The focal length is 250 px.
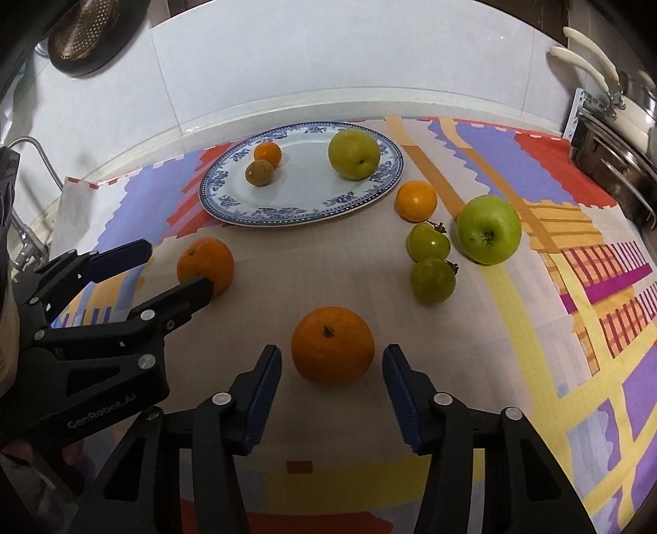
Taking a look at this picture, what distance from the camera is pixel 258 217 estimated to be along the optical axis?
0.636 ft

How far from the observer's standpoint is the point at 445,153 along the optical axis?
26.6 centimetres

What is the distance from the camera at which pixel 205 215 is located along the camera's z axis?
0.22 meters

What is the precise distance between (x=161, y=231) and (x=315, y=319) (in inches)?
8.46

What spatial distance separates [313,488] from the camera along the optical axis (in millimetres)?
95

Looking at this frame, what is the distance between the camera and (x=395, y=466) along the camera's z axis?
9.9cm

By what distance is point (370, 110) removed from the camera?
301 mm

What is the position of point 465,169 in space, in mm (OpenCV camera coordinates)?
(154, -130, 242)

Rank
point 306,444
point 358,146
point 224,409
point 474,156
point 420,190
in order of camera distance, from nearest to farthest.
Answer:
point 224,409
point 306,444
point 420,190
point 358,146
point 474,156

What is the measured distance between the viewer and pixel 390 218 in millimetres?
197

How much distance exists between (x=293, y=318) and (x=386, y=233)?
95 millimetres

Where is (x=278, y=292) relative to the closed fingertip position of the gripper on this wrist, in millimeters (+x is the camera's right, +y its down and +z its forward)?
(-37, -30, 35)

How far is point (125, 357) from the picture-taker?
65mm

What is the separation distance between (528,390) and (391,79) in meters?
0.39

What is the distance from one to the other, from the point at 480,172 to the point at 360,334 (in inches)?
10.06

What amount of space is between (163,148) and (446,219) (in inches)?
16.23

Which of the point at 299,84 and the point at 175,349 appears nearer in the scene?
the point at 175,349

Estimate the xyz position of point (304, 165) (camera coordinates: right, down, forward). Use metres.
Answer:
(-0.031, -0.127, 0.254)

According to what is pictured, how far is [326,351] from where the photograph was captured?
10.7 centimetres

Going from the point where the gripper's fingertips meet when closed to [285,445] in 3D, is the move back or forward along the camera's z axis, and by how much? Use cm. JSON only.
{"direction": "back", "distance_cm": 2.0}

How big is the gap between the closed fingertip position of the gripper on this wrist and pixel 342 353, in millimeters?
23

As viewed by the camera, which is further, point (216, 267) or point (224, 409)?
point (216, 267)

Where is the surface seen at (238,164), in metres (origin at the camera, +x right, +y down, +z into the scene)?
(-0.113, -0.142, 0.267)

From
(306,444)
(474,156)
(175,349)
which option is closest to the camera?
(306,444)

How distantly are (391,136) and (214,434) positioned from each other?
35.5 cm

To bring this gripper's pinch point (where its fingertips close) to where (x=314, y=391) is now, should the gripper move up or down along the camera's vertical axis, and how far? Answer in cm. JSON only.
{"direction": "down", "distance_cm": 2.2}
